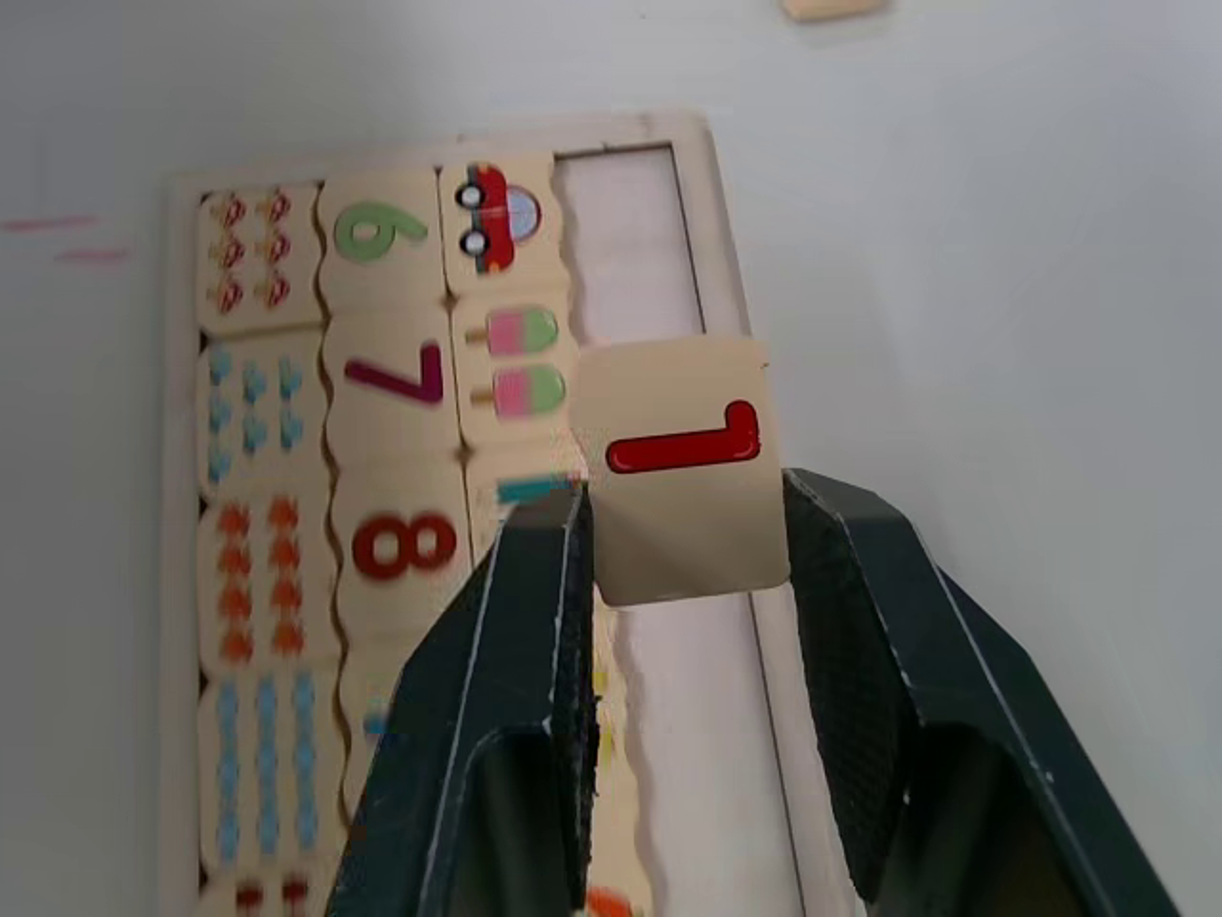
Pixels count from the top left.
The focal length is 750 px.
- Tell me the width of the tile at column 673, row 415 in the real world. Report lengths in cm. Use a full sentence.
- The tile at column 673, row 415 is roughly 2.4cm across.
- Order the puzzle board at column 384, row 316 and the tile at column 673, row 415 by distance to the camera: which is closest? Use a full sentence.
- Comparing how far the puzzle board at column 384, row 316 and the tile at column 673, row 415 are from the camera, the nearer is the tile.
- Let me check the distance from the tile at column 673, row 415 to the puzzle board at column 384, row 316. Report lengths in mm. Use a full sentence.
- The Euclidean distance from the tile at column 673, row 415 to the puzzle board at column 384, row 316 measures 93mm.
